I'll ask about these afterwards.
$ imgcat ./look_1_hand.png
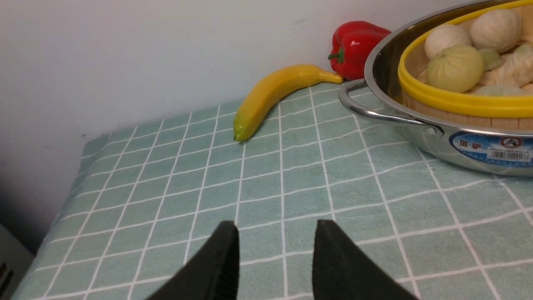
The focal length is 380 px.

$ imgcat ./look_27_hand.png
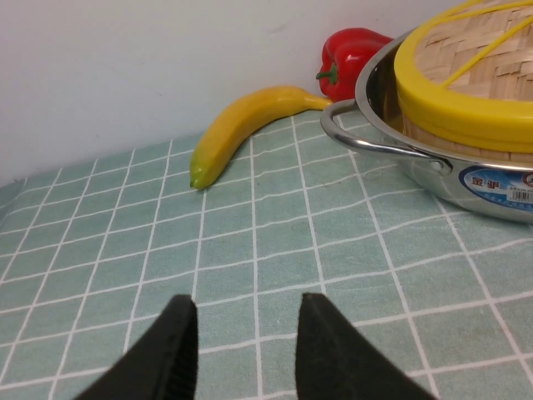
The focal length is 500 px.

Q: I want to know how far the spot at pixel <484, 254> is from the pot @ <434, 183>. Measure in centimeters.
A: 5.6
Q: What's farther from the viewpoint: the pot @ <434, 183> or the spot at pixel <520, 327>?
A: pot @ <434, 183>
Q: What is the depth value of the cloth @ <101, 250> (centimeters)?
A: 45.2
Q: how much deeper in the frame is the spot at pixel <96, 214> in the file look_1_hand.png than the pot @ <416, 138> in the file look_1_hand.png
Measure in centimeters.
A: 11.0
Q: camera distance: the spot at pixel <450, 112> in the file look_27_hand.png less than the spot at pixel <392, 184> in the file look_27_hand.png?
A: Yes
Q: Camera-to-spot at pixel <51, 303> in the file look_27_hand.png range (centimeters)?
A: 40.6
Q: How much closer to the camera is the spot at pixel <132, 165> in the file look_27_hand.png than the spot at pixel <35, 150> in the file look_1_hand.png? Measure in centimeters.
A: 9.8
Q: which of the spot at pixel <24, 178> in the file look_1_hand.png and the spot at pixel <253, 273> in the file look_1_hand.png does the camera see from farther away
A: spot at pixel <24, 178> in the file look_1_hand.png
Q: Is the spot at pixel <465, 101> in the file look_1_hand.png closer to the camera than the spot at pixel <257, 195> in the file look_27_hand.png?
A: Yes
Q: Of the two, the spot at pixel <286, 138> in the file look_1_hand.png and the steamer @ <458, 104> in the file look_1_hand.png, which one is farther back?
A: spot at pixel <286, 138> in the file look_1_hand.png
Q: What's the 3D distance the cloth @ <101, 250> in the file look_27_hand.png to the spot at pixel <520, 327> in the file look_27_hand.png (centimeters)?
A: 33.6
